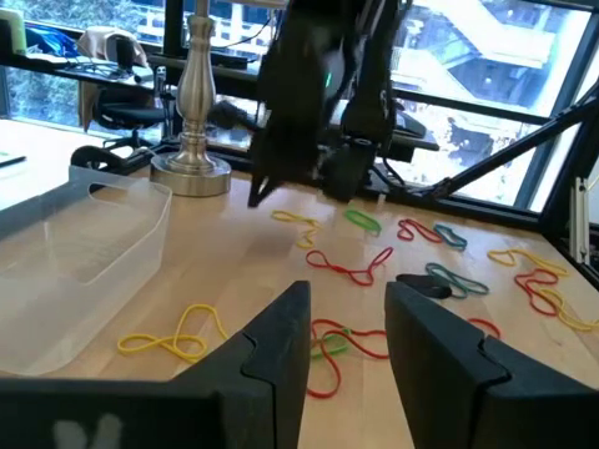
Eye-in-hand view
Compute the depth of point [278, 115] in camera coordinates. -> Estimated at 0.357 m.
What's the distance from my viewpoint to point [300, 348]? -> Its depth is about 0.077 m.
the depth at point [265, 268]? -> It's roughly 0.450 m from the lens.
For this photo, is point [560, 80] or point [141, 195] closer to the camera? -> Point [141, 195] is in front.
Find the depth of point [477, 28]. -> I'd estimate 2.688 m.
